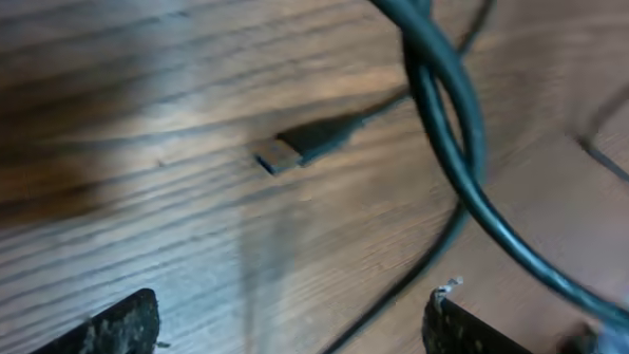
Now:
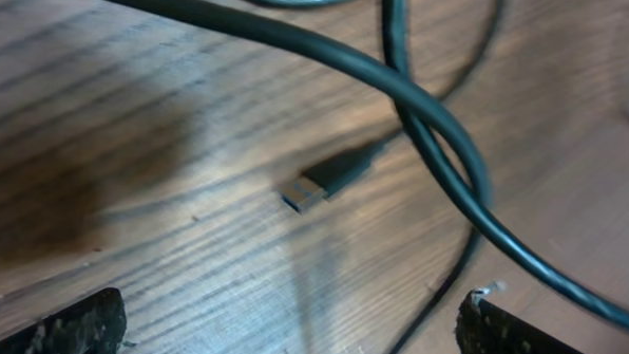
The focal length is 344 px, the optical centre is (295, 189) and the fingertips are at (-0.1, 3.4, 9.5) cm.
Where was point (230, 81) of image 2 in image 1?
[216, 20]
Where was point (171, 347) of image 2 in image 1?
[117, 297]
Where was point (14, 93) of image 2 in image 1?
out of view
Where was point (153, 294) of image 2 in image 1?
[104, 239]
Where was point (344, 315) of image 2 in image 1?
[297, 284]
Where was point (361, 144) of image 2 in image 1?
[339, 114]
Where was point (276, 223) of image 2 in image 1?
[244, 181]
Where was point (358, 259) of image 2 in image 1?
[319, 230]
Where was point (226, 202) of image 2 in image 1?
[196, 151]
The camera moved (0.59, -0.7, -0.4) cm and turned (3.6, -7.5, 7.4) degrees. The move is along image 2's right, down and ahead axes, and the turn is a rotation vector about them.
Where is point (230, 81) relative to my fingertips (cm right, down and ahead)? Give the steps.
Same point in image 1: (216, 20)
Lens distortion: small
Corrected for the turn = (216, 20) rotated by (-3.6, 7.5, -7.4) degrees = (245, 58)
Disparity in y = 58 - 81 = -23 px
Pixels from centre = 58 - 189 = -131 px
Depth = (focal length × move down - pixels from centre × move ahead) / disparity = (344 × (-0.7) - (-131) × (-0.4)) / (-23) = (-240.8 - 52.4) / (-23) = -293.2 / (-23) = 12.7 cm
Right of the camera = (x - centre x) × depth / focal length = (230 - 295) × 12.7 / 344 = -2.4 cm
Down from the camera = (y - centre y) × depth / focal length = (81 - 189) × 12.7 / 344 = -4.0 cm
From the fingertips = (right, down, depth) - fingertips = (-2.4, -4.0, 12.7) - (-0.1, 3.4, 9.5) = (-2.3, -7.4, 3.2) cm
Between the fingers? no
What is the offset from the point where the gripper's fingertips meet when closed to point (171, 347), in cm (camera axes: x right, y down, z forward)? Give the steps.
Same point in image 1: (117, 297)
Lens distortion: small
Corrected for the turn = (117, 297) rotated by (-3.6, 7.5, -7.4) degrees = (183, 333)
Disparity in y = 333 - 347 = -14 px
Pixels from centre = 333 - 189 = 144 px
Depth = (focal length × move down - pixels from centre × move ahead) / disparity = (344 × (-0.7) - 144 × (-0.4)) / (-14) = (-240.8 - (-57.6)) / (-14) = -183.2 / (-14) = 13.1 cm
Right of the camera = (x - centre x) × depth / focal length = (171 - 295) × 13.1 / 344 = -4.7 cm
Down from the camera = (y - centre y) × depth / focal length = (347 - 189) × 13.1 / 344 = 6.0 cm
From the fingertips = (right, down, depth) - fingertips = (-4.7, 6.0, 13.1) - (-0.1, 3.4, 9.5) = (-4.6, 2.6, 3.6) cm
Between the fingers? no
